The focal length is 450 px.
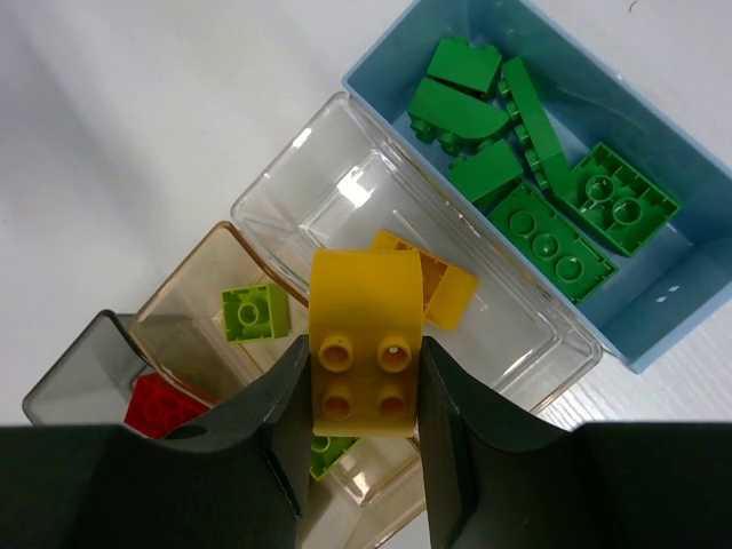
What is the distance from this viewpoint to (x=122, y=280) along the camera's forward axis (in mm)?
309

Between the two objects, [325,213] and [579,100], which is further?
[325,213]

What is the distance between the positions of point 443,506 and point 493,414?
26 millimetres

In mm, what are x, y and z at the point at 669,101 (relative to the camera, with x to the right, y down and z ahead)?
(150, -91, 226)

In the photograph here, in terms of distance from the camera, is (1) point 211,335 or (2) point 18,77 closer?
(1) point 211,335

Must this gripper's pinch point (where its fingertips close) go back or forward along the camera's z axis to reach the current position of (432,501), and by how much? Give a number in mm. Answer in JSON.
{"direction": "back", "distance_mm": 40}

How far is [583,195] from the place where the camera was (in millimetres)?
216

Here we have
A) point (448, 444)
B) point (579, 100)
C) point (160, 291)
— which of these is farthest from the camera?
point (160, 291)

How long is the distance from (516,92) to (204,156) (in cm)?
19.9

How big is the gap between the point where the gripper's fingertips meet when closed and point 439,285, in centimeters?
8.8

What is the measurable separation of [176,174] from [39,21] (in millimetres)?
175

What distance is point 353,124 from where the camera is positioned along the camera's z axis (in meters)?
0.226

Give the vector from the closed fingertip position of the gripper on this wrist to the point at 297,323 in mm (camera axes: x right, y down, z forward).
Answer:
(-43, 4, 124)

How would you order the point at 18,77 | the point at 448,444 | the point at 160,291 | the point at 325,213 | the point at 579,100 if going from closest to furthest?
the point at 448,444 < the point at 579,100 < the point at 160,291 < the point at 325,213 < the point at 18,77

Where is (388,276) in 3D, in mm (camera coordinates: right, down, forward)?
(4, -1, 124)

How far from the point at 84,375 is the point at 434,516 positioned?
24.1cm

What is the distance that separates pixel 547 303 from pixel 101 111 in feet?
1.068

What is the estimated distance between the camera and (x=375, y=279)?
12.3cm

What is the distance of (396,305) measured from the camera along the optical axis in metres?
0.122

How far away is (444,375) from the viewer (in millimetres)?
106

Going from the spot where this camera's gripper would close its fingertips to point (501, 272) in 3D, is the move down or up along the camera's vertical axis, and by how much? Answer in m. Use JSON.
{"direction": "up", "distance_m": 0.026}

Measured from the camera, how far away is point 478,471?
6.4 cm

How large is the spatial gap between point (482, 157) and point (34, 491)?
0.691 ft

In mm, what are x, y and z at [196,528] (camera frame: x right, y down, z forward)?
(-21, 29, 53)

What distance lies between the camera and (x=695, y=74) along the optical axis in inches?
8.81

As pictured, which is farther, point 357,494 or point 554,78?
point 357,494

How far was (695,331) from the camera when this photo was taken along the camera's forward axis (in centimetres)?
22.1
